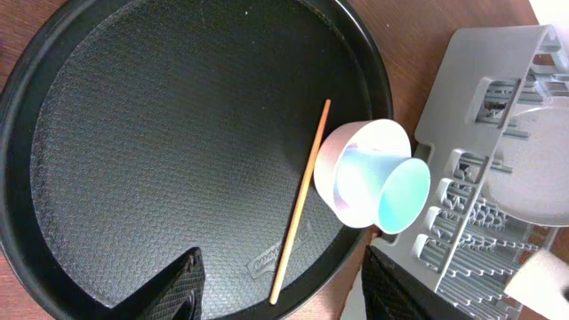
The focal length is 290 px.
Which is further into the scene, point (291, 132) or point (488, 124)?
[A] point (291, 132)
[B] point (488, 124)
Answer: [B]
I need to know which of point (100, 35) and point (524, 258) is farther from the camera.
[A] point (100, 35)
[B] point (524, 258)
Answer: [B]
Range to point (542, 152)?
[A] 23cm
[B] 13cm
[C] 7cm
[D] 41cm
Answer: [D]
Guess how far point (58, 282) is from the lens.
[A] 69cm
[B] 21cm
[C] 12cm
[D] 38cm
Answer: [B]
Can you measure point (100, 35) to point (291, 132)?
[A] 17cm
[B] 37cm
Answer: [A]
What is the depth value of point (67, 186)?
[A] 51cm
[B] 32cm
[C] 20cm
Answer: [C]
